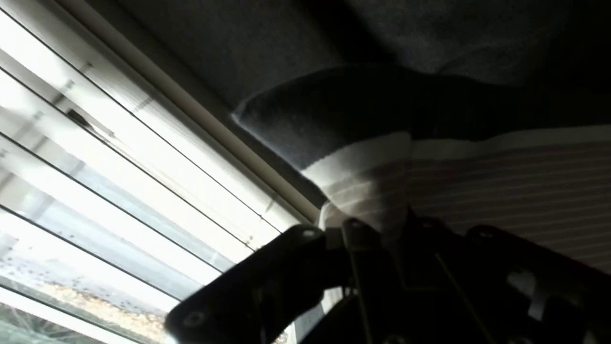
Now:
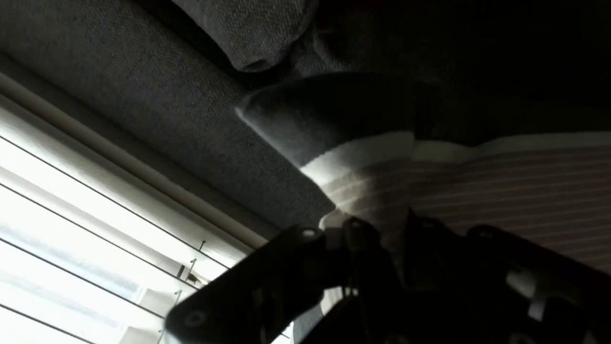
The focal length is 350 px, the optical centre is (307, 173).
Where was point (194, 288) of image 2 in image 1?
[78, 127]
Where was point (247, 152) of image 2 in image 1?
out of view
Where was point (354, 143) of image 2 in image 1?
moved
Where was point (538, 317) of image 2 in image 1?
on the gripper
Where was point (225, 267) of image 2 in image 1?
[120, 106]
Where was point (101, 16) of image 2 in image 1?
out of view
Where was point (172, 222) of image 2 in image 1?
[44, 25]
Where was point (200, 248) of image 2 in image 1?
[87, 73]
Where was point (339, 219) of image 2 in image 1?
on the gripper
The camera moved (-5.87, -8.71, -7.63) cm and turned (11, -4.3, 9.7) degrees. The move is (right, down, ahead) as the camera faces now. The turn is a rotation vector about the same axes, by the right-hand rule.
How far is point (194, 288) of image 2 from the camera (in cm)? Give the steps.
In image 1: (78, 127)
Lens distortion: small
Without the rotation = (78, 127) rotated by (-11, 4.3, -9.7) degrees = (114, 230)
Parallax in x = 114 − 194 = -80 px
Pixels from centre = 114 − 307 = -193 px
Depth = (focal length × move right − pixels from centre × move ahead) ÷ parallax = (350 × (-5.87) − (-193) × (-7.63)) ÷ (-80) = (-2054.5 − 1472.59) ÷ (-80) = -3527.09 ÷ (-80) = 44.1 cm
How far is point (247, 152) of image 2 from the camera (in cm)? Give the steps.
In image 1: out of view, so can't triangulate
Depth ≈ 37.2 cm
